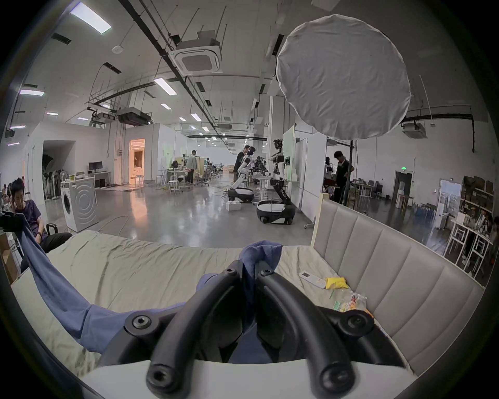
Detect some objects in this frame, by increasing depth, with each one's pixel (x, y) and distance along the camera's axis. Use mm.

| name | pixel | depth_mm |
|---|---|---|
| clear plastic snack bag | [343, 300] | 461 |
| white remote control | [320, 283] | 594 |
| white stool | [174, 185] | 4797 |
| white stool | [139, 181] | 5246 |

